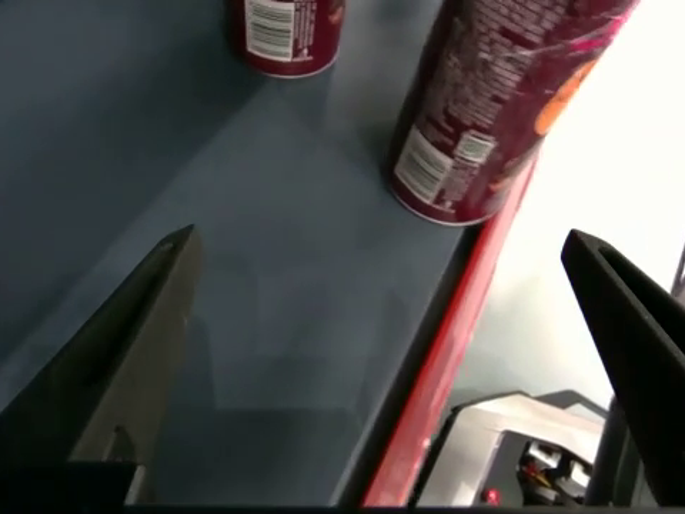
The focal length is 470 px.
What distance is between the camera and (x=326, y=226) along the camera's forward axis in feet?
0.74

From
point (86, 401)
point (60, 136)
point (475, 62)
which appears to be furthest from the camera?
point (60, 136)

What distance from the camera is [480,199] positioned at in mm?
224

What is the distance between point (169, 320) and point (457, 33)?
0.14 meters

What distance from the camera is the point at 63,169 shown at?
22.5 centimetres

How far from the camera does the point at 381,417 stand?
187 mm

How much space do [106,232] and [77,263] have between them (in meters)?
0.02

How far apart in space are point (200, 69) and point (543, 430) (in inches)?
36.07

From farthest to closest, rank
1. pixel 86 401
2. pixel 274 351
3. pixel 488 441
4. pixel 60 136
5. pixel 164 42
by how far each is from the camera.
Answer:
pixel 488 441 > pixel 164 42 > pixel 60 136 > pixel 274 351 > pixel 86 401

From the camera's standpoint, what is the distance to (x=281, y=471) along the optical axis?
17.2cm

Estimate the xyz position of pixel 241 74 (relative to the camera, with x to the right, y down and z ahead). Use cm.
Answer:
(-5.7, -10.3, 26.7)

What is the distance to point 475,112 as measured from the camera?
0.592 ft

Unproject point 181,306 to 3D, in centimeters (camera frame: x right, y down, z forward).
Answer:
(-3.8, 1.2, 11.0)

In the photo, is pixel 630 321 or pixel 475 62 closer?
pixel 630 321

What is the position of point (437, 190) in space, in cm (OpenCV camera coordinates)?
(4.5, -3.1, 22.3)

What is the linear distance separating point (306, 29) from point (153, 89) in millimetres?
88

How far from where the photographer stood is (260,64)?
0.872ft

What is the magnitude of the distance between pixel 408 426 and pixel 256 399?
0.205 ft

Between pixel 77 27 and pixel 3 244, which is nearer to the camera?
pixel 3 244

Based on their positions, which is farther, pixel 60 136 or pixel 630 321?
pixel 60 136

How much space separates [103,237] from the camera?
21.1cm

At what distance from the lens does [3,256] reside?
0.660 ft
